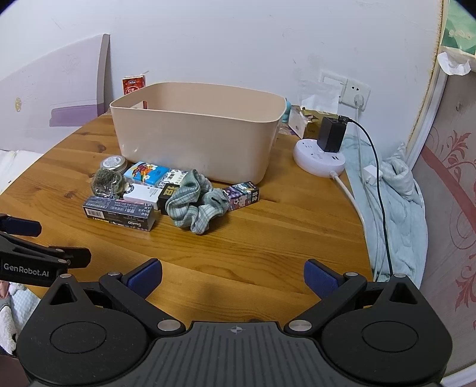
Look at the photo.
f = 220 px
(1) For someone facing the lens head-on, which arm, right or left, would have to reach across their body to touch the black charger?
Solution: Right.
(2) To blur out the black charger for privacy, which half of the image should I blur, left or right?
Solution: Right.
